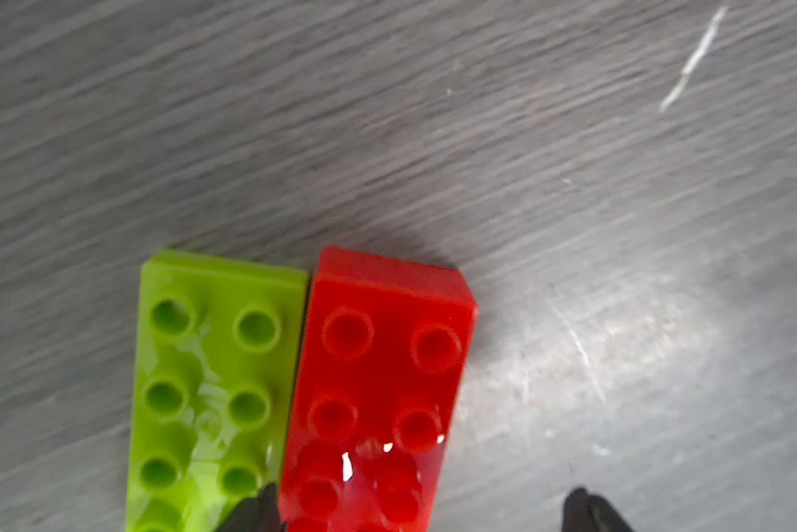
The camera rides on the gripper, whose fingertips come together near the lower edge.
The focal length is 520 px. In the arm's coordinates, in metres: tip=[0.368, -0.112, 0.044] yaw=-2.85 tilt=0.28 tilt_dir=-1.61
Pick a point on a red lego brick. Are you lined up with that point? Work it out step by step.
Red lego brick: pixel (379, 415)
Where the gripper would land: (409, 504)
Error right in the image ≈ -0.006 m
Error up in the image ≈ 0.018 m
Image right, in the arm's axes = (cos(yaw), sin(yaw)) = (cos(-2.85), sin(-2.85)) = (-0.958, -0.287)
Image up, in the arm's axes = (-sin(yaw), cos(yaw)) = (0.287, -0.958)
Move = error right × image right + error up × image up = -0.006 × (-0.958, -0.287) + 0.018 × (0.287, -0.958) = (0.011, -0.016) m
Goal = tip + move = (0.368, -0.112) + (0.011, -0.016) = (0.379, -0.128) m
Length of the move = √(0.011² + (-0.016)²) = 0.019 m
Lined up (within 0.02 m)? 0.019 < 0.02, so yes
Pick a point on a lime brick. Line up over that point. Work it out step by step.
Lime brick: pixel (210, 398)
Where the gripper would land: (409, 504)
Error right in the image ≈ -0.039 m
Error up in the image ≈ 0.018 m
Image right, in the arm's axes = (cos(yaw), sin(yaw)) = (cos(-2.85), sin(-2.85)) = (-0.958, -0.287)
Image up, in the arm's axes = (-sin(yaw), cos(yaw)) = (0.287, -0.958)
Move = error right × image right + error up × image up = -0.039 × (-0.958, -0.287) + 0.018 × (0.287, -0.958) = (0.043, -0.006) m
Goal = tip + move = (0.368, -0.112) + (0.043, -0.006) = (0.411, -0.118) m
Length of the move = √(0.043² + (-0.006)²) = 0.043 m
Lined up before moving (within 0.02 m)? 0.043 ≥ 0.02, so no
